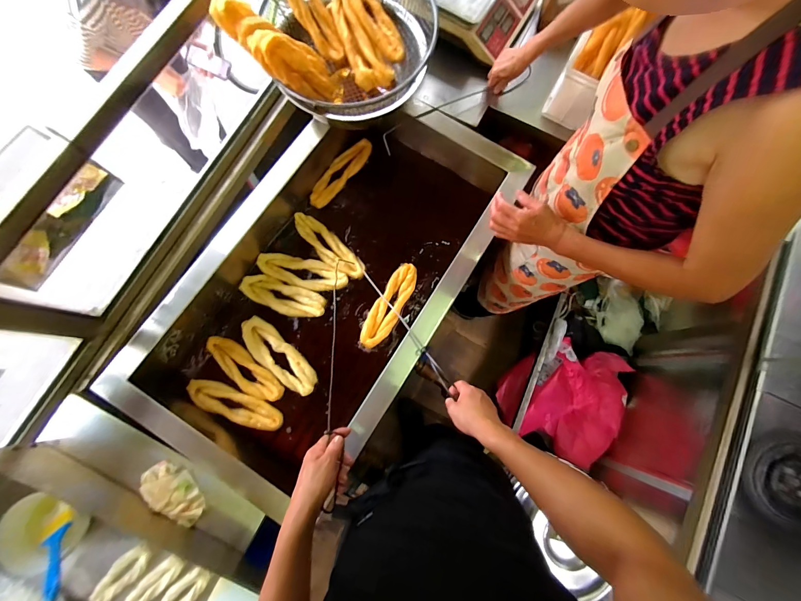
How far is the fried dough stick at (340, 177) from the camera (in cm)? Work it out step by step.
Edge pixels: (369, 141), (310, 204)
Physical size ~ 26.5 cm
Apparent size = sqrt((369 - 310)**2 + (204 - 141)**2) = 86 px
Focal length ~ 340 px
Depth = focal length * physical size / apparent size = 340 * 26.5 / 86 = 104.8 cm
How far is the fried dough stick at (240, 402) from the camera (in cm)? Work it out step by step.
Edge pixels: (186, 386), (281, 425)
Physical size ~ 26.8 cm
Apparent size = sqrt((281 - 186)**2 + (425 - 386)**2) = 103 px
Depth = focal length * physical size / apparent size = 340 * 26.8 / 103 = 88.5 cm
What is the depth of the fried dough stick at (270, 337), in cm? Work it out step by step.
Edge pixels: (243, 322), (312, 390)
Physical size ~ 26.0 cm
Apparent size = sqrt((312 - 243)**2 + (390 - 322)**2) = 97 px
Depth = focal length * physical size / apparent size = 340 * 26.0 / 97 = 91.1 cm
